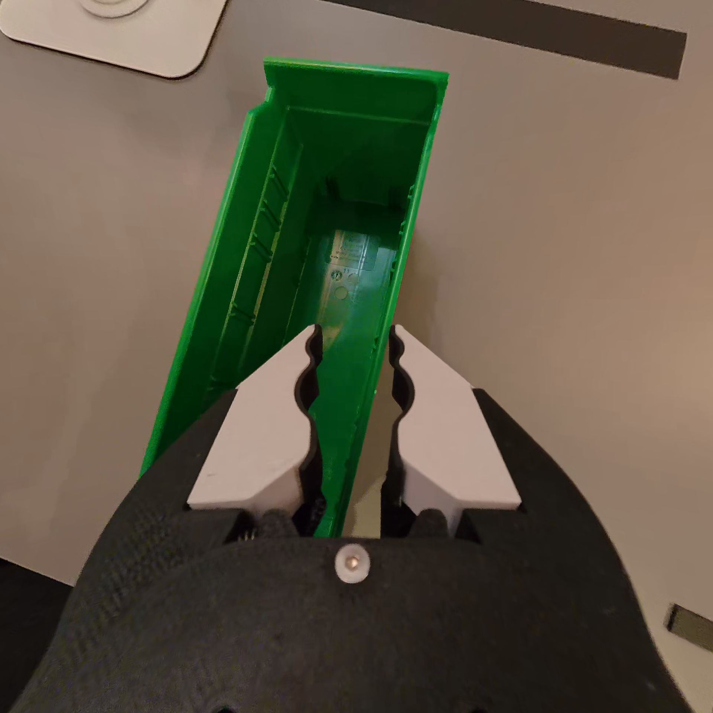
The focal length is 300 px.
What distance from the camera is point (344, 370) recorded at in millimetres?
240

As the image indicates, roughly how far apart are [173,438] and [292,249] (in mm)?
152

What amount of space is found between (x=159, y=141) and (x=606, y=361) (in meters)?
0.444

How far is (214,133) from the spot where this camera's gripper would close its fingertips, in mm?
271

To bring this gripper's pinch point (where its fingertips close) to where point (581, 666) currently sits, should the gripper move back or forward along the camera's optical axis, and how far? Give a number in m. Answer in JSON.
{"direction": "back", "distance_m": 0.113}

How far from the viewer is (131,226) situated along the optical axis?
27.6cm

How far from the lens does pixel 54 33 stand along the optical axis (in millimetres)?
299

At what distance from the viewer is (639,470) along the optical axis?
0.230m

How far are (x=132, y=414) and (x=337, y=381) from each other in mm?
181

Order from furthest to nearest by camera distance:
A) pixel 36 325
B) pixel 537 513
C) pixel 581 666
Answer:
pixel 36 325
pixel 537 513
pixel 581 666

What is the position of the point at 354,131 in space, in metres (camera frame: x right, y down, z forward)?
(-0.001, -0.146, 0.194)

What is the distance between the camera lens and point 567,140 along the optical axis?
263 millimetres

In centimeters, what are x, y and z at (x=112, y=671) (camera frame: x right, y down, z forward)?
(-3.2, 4.1, 3.9)

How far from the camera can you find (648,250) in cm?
24.9

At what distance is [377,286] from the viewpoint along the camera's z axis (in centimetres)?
24.6

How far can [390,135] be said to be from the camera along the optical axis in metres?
0.190

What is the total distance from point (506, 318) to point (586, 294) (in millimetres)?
68

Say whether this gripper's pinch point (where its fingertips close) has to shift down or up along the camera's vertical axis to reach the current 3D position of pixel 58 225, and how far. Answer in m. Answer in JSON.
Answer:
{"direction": "up", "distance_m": 0.107}

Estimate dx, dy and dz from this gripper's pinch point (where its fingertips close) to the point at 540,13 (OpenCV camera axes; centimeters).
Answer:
(17.0, -30.3, 12.5)

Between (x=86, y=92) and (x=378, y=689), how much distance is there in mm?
478

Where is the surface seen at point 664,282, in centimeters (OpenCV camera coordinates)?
(25.2, -6.0, 24.5)

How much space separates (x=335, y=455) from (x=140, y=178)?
12.24 inches

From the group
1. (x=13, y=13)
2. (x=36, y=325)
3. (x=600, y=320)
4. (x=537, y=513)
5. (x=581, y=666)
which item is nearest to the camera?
(x=581, y=666)

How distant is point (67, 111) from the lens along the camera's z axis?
293 mm

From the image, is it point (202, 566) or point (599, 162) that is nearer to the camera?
point (202, 566)

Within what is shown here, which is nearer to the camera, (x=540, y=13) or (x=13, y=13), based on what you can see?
(x=540, y=13)

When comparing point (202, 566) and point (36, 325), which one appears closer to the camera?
point (202, 566)
